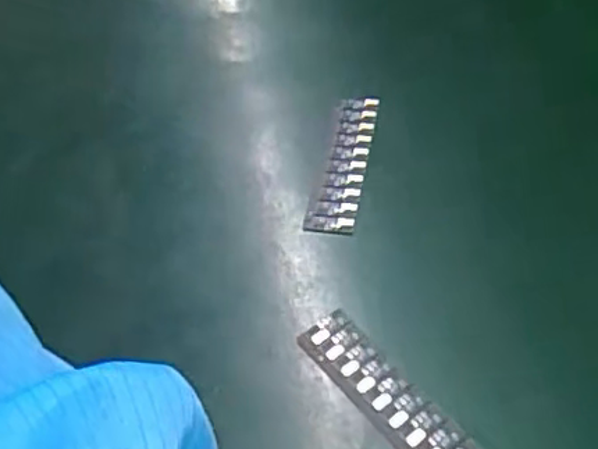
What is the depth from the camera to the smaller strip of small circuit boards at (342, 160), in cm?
41.2
